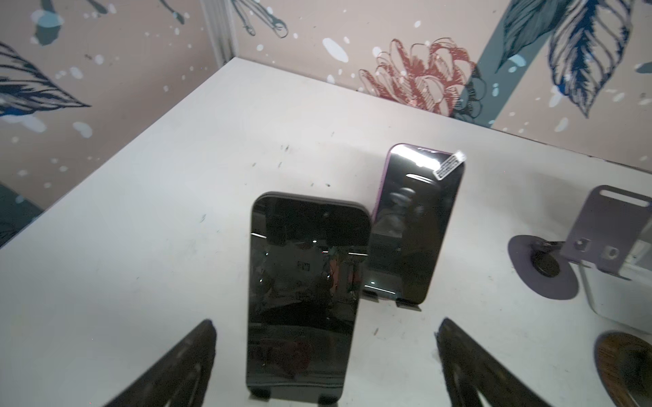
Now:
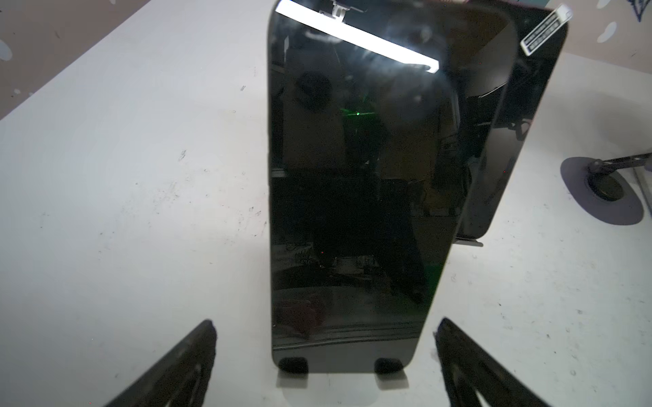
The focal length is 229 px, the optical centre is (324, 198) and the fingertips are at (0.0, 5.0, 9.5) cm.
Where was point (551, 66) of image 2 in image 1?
[456, 186]
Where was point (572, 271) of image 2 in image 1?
[506, 337]
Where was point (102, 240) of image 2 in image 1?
[137, 283]
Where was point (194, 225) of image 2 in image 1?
[205, 275]
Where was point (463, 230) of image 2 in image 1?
[406, 296]
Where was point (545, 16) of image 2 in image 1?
[447, 157]
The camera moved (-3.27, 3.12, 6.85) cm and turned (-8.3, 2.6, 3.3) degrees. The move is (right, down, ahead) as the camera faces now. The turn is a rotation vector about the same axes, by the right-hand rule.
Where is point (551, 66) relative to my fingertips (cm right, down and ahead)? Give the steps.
In image 1: (456, 186)
Lens distortion: small
With the camera's turn undone = (456, 186) rotated by (8.3, -2.6, -3.3) degrees = (443, 146)
Shift in x = 443 - 551 = -108 px
Pixels from centre = 443 - 324 = 119 px
Depth = (focal length * move right - pixels from centre * move ahead) / shift = (229 * (-3.27) - 119 * 6.85) / (-108) = (-748.83 - 815.15) / (-108) = -1563.98 / (-108) = 14.5 cm
Right of the camera ≈ 14.4 cm
Down from the camera ≈ -7.9 cm
Offset = (right, down, depth) - fingertips = (14.4, -7.9, 14.5) - (0.0, 5.0, 9.5) = (14.4, -12.9, 5.0) cm
Between the fingers? no
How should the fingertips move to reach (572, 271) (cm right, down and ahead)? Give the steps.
In image 1: (506, 337)
Lens distortion: small
With the camera's turn undone = (506, 337) rotated by (8.3, -2.6, -3.3) degrees = (484, 282)
Shift in x = 484 - 572 = -88 px
Pixels from centre = 484 - 324 = 160 px
Depth = (focal length * move right - pixels from centre * move ahead) / shift = (229 * (-3.27) - 160 * 6.85) / (-88) = (-748.83 - 1096) / (-88) = -1844.83 / (-88) = 21.0 cm
Right of the camera ≈ 22.8 cm
Down from the camera ≈ 6.2 cm
Offset = (right, down, depth) - fingertips = (22.8, 6.2, 21.0) - (0.0, 5.0, 9.5) = (22.8, 1.2, 11.5) cm
Between the fingers? no
